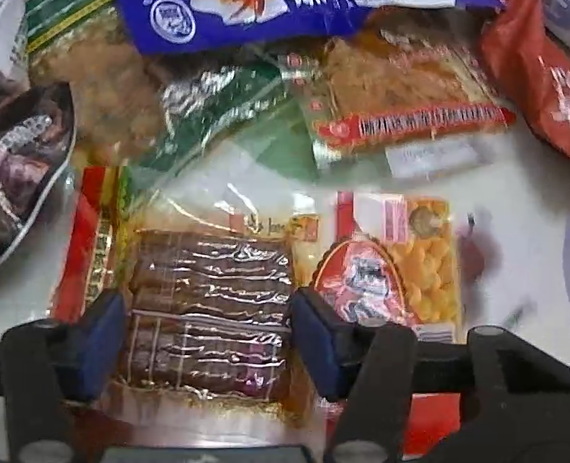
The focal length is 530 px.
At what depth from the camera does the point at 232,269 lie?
0.165 m

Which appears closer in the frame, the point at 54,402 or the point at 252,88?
the point at 54,402

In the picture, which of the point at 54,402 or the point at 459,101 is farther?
the point at 459,101

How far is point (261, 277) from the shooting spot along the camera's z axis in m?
0.165

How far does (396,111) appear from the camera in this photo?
0.204 m

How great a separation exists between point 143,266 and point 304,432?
0.072 metres

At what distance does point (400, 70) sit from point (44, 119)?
5.62 inches

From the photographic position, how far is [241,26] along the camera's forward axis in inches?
7.74

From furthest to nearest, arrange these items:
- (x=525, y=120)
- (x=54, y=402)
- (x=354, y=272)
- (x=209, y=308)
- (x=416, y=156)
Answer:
(x=525, y=120)
(x=416, y=156)
(x=354, y=272)
(x=209, y=308)
(x=54, y=402)

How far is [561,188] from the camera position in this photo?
210mm

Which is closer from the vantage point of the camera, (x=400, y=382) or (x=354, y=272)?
(x=400, y=382)

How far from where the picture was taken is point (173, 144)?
0.192 m

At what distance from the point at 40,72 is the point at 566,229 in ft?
0.751

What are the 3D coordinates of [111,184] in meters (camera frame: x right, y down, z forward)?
(-0.060, -0.016, 0.177)

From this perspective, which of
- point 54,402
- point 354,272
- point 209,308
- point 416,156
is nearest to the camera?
point 54,402

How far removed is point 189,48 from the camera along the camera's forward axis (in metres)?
0.191

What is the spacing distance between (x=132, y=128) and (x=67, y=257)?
0.056 m

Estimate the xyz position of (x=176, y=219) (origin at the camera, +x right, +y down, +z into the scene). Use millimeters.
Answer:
(-37, -4, 180)

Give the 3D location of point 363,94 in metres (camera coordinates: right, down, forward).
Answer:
(0.032, -0.053, 0.205)

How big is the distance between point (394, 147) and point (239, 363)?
10.1 cm

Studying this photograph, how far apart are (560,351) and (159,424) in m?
0.143

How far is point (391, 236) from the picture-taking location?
0.616 feet

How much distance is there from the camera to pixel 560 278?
0.627 feet
